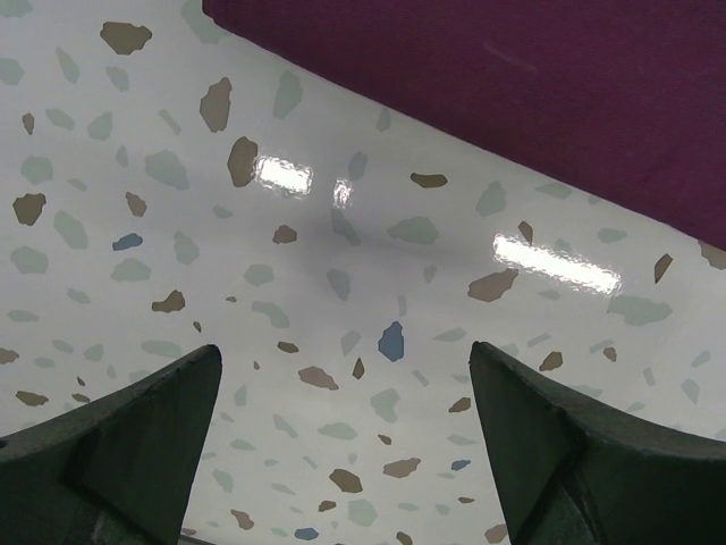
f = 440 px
estimated depth of the spot at pixel (39, 432): 0.080 m
depth reading for the spot at pixel (123, 508): 0.087 m
farthest of the spot at pixel (355, 513) and the spot at pixel (50, 488): the spot at pixel (355, 513)
the spot at pixel (275, 435) depth from viewpoint: 0.241 m
the spot at pixel (57, 117) distance to camera: 0.178 m
